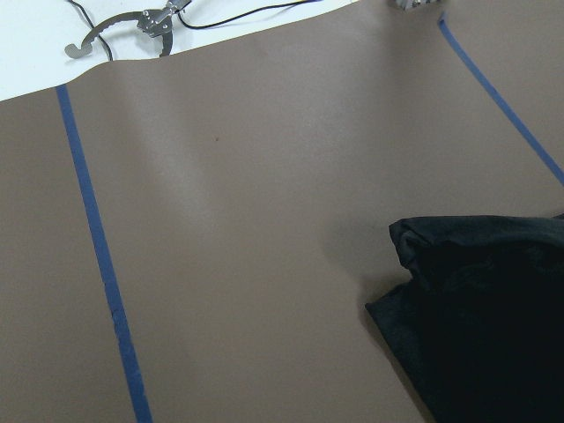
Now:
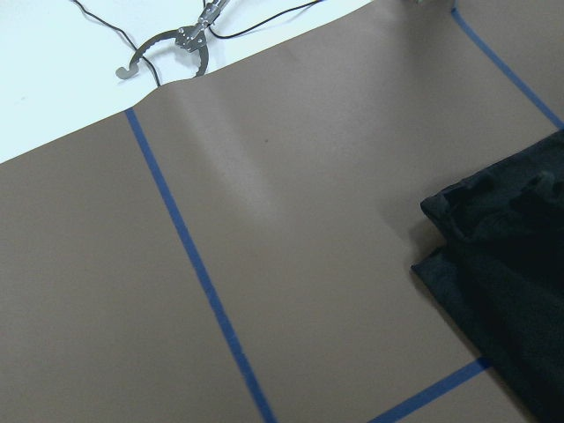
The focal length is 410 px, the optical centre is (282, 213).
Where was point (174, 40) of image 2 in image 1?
[136, 22]
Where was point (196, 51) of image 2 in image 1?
[160, 37]
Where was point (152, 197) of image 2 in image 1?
[68, 190]
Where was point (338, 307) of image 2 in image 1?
[273, 346]
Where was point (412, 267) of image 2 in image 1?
[367, 306]
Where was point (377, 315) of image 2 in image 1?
[319, 361]
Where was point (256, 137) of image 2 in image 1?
[204, 133]
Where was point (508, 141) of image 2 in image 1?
[490, 171]
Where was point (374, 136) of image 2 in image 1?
[340, 148]
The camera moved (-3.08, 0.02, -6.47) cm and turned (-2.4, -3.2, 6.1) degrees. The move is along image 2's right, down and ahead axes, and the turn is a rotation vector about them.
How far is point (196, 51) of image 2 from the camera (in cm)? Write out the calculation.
Match in image 1: (160, 37)
Lens distortion: small
Corrected for the turn = (160, 37) rotated by (2.4, 3.2, -6.1) degrees = (164, 32)
Disparity in x = 164 - 196 = -32 px
Pixels from centre = 164 - 282 = -118 px
Depth = (focal length * move right - pixels from centre * move ahead) / disparity = (410 * (-3.08) - (-118) * (-6.47)) / (-32) = (-1262.8 - 763.46) / (-32) = -2026.26 / (-32) = 63.3 cm
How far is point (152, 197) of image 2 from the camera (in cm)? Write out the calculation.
Match in image 1: (68, 190)
Lens distortion: small
Corrected for the turn = (68, 190) rotated by (2.4, 3.2, -6.1) degrees = (94, 195)
Disparity in x = 94 - 152 = -58 px
Pixels from centre = 94 - 282 = -188 px
Depth = (focal length * move right - pixels from centre * move ahead) / disparity = (410 * (-3.08) - (-188) * (-6.47)) / (-58) = (-1262.8 - 1216.36) / (-58) = -2479.16 / (-58) = 42.7 cm
